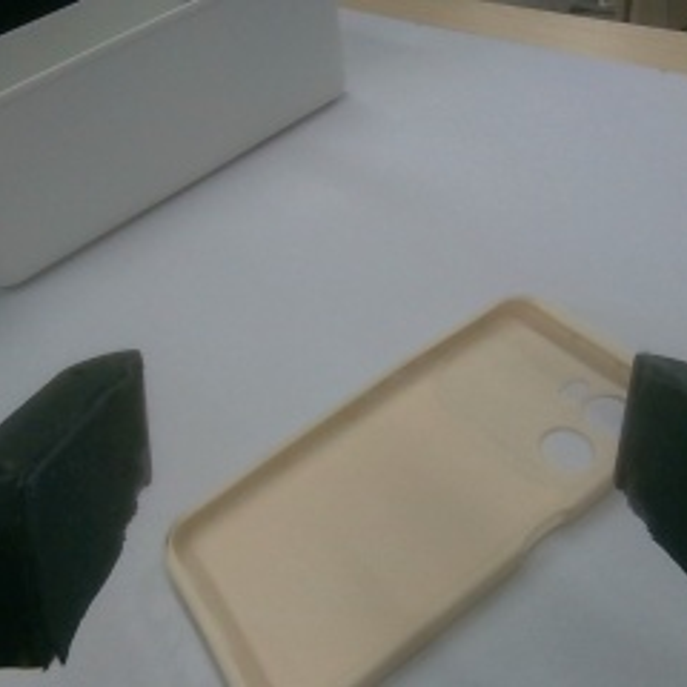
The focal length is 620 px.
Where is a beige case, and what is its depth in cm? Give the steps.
Location: (379, 522)
Opposite edges: (209, 648), (624, 358)
Span in the image = √((624 − 209)² + (648 − 358)²) = 506 px
Actual span ≈ 17.0 cm
Depth = focal length × actual span / span in the image = 620 × 17.0 / 506 = 20.8 cm
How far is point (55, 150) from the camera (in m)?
0.316
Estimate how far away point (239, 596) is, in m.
0.198
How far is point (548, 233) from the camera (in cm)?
28.7
